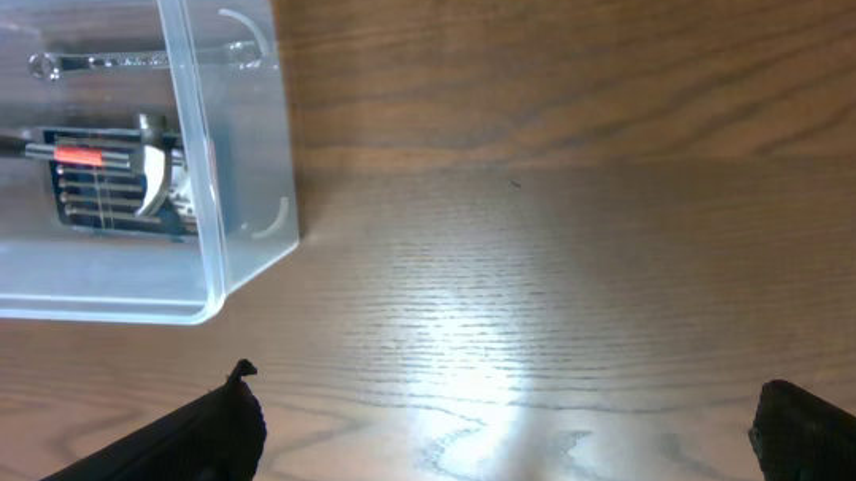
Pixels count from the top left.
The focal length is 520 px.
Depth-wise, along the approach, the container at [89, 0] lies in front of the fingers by 28.7 cm.
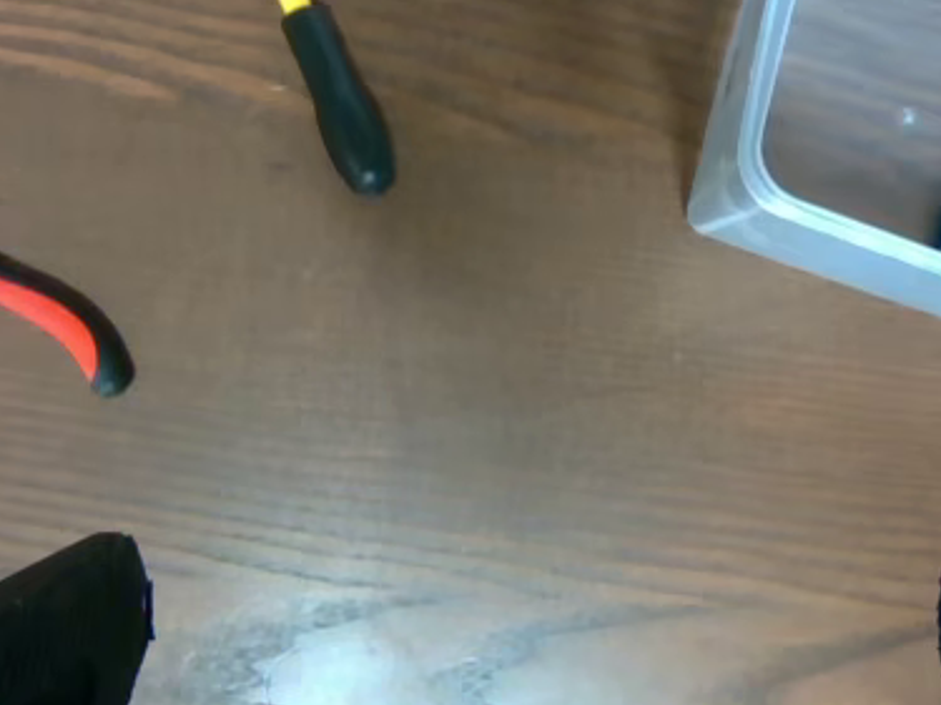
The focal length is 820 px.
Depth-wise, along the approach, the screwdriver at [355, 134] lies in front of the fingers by 23.8 cm.
